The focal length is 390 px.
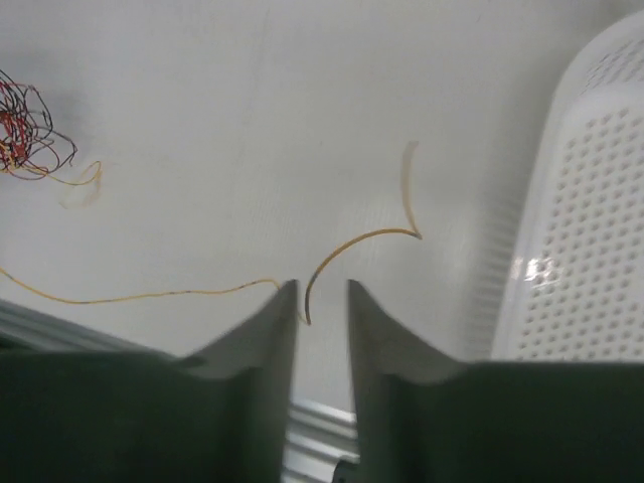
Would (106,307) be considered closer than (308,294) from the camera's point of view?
No

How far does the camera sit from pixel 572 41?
327 millimetres

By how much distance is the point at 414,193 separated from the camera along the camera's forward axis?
0.366m

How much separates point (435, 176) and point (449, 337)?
15.2cm

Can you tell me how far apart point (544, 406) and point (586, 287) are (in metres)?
0.360

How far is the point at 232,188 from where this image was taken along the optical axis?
1.363 feet

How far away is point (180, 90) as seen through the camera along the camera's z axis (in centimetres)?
42.5

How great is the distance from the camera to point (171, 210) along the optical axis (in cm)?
43.5

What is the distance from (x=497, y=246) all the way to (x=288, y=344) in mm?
294

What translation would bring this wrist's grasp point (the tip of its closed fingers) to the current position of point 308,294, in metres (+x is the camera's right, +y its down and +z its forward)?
(-0.013, 0.035, 0.250)

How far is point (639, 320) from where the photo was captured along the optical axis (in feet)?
1.036

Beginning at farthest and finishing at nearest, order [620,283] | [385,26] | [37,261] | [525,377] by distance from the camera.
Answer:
[37,261]
[385,26]
[620,283]
[525,377]

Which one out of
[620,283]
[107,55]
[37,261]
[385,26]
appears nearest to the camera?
[620,283]

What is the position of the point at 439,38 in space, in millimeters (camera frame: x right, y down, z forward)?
(106, -186, 352)

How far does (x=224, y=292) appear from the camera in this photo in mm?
423

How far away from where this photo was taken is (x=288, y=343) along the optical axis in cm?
11.1

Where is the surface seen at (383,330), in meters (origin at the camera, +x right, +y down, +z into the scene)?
(0.014, 0.021, 0.092)

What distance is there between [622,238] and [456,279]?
0.136 metres

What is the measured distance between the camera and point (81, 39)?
17.87 inches

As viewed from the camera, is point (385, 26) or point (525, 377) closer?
point (525, 377)

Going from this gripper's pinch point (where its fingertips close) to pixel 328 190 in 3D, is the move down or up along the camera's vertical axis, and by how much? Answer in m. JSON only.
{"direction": "up", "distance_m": 0.070}

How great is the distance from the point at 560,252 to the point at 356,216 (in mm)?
181

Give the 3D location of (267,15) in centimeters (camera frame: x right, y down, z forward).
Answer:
(-5.7, -23.1, 39.3)

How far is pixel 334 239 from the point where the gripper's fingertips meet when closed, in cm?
24.1

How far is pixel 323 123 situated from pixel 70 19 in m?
0.340

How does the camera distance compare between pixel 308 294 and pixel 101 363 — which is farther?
pixel 308 294

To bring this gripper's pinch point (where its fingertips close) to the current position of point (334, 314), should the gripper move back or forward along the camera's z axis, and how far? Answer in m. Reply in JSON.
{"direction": "forward", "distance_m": 0.243}
